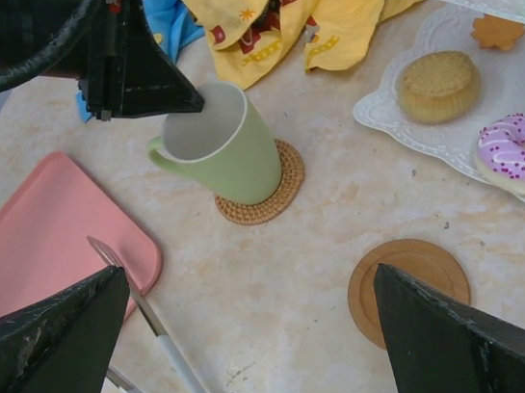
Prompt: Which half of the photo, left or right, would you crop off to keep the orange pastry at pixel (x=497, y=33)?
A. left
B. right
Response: A

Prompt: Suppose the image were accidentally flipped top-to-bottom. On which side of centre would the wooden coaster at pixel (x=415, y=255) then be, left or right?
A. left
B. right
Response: B

